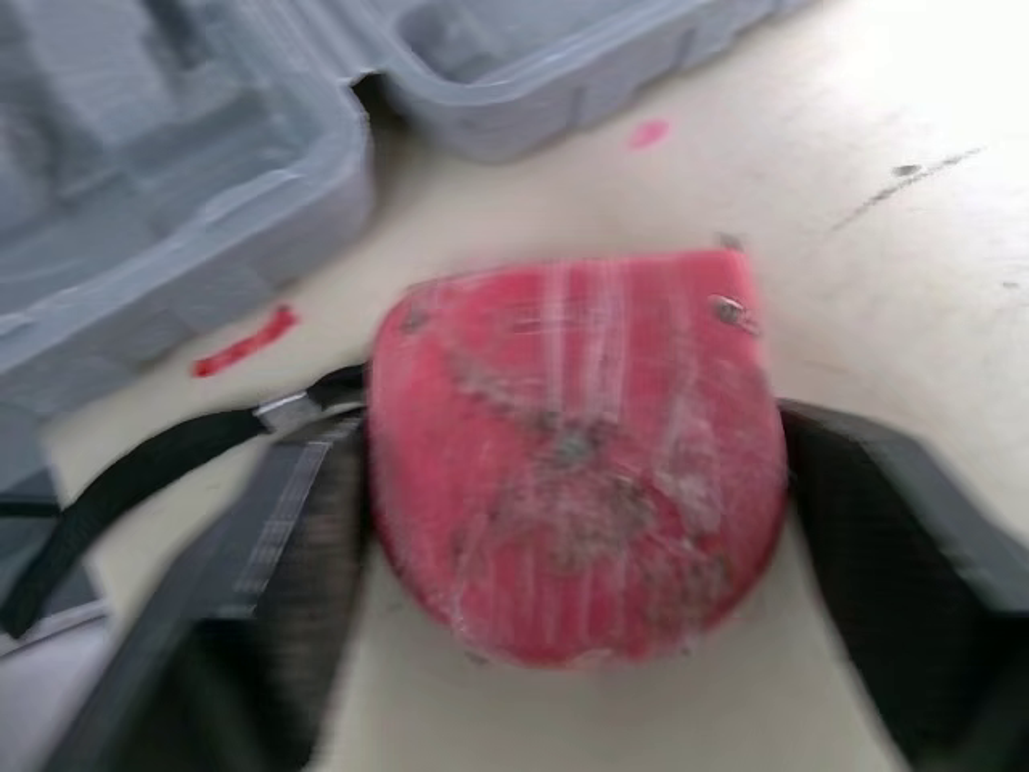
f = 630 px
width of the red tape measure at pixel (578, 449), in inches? 2.2 inches.
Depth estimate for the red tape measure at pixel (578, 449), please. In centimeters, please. 8.2 centimeters.
